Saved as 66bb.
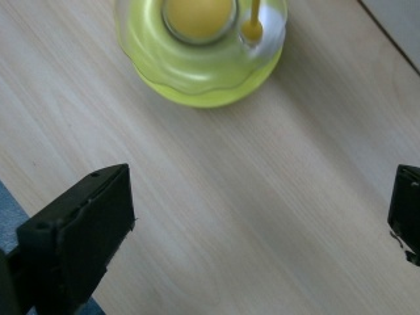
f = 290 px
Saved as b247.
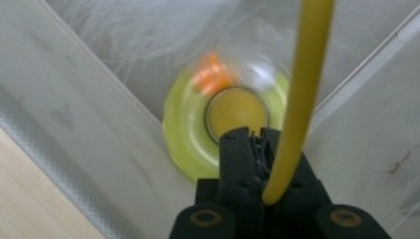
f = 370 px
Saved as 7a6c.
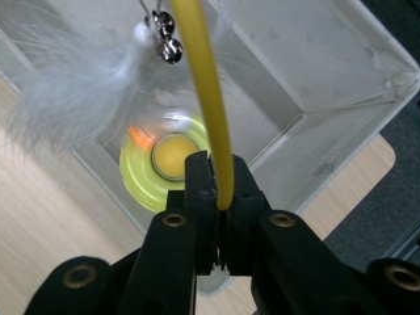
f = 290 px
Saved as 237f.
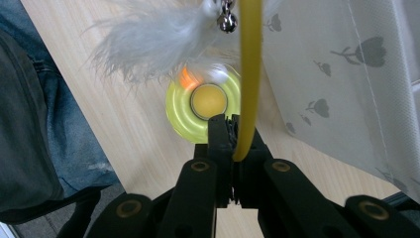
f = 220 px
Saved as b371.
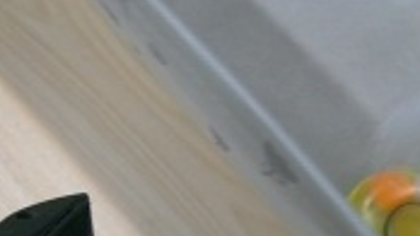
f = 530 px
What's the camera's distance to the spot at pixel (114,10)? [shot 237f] The estimated depth of the spot at pixel (114,10) from the camera is 28.2 centimeters.
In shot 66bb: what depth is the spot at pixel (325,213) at Looking through the camera, the spot at pixel (325,213) is about 18.1 centimeters away.
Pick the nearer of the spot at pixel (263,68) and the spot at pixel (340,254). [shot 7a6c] Between the spot at pixel (263,68) and the spot at pixel (340,254), the one more in the foreground is the spot at pixel (263,68).
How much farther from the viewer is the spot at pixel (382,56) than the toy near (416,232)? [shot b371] The depth of the spot at pixel (382,56) exceeds that of the toy near (416,232) by 6.7 centimeters.
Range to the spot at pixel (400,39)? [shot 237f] The distance between the camera and the spot at pixel (400,39) comes out to 11.4 centimeters.
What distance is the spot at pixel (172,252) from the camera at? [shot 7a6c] The distance between the camera and the spot at pixel (172,252) comes out to 6.2 centimeters.
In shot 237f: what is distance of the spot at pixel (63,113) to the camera The range from the camera to the spot at pixel (63,113) is 34.5 centimeters.
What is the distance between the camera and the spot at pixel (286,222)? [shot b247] The distance between the camera and the spot at pixel (286,222) comes out to 7.9 centimeters.
